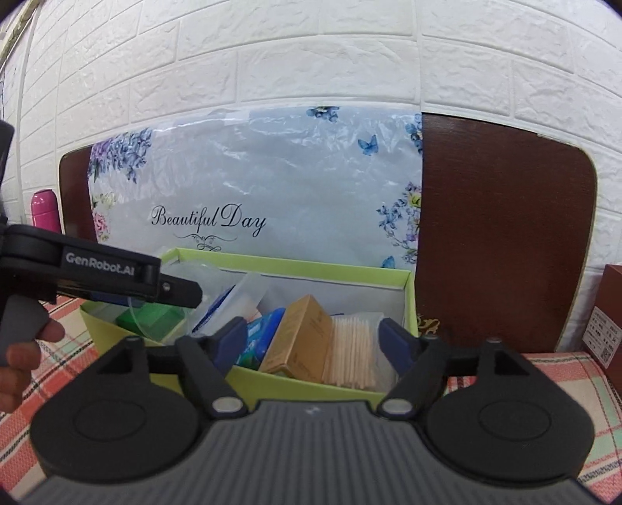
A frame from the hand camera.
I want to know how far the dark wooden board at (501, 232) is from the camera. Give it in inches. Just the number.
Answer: 9.3
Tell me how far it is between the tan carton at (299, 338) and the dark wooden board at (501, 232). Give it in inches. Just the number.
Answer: 8.4
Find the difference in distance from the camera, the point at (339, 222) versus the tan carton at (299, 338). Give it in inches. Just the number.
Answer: 3.9
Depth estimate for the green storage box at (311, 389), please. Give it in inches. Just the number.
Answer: 5.5
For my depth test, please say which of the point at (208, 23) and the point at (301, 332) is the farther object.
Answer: point at (208, 23)
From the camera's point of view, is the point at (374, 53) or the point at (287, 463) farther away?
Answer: point at (374, 53)
